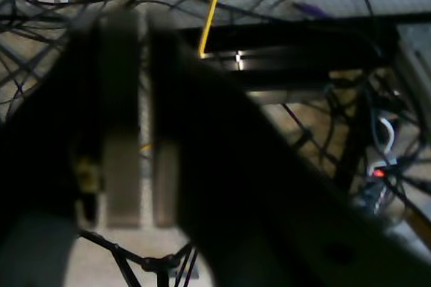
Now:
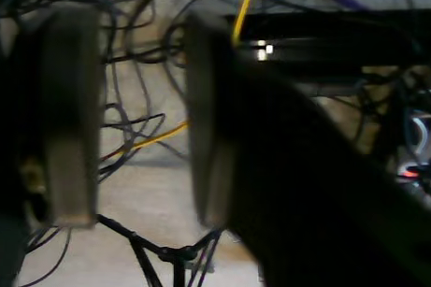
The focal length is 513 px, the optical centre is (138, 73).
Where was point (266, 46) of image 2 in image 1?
[236, 56]
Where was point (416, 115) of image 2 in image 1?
[383, 116]
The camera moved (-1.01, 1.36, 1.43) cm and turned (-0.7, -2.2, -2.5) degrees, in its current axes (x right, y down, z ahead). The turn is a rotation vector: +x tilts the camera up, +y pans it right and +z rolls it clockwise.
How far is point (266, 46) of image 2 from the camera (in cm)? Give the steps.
In image 1: (236, 56)
Lens distortion: small
Corrected for the turn = (236, 56) rotated by (0.7, 2.2, 2.5) degrees = (257, 54)
Parallax in x = 257 - 266 = -9 px, too small to triangulate
Depth: about 76.9 cm
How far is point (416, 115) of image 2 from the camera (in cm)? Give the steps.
In image 1: (383, 116)
Lens distortion: small
Corrected for the turn = (383, 116) rotated by (0.7, 2.2, 2.5) degrees = (405, 122)
Parallax in x = 405 - 416 = -11 px
Pixels from centre = 405 - 138 = 267 px
Depth = (focal length * move right - pixels from centre * move ahead) / parallax = (513 * (-1.01) - 267 * 1.43) / (-11) = (-518.13 - 381.81) / (-11) = -899.94 / (-11) = 81.8 cm
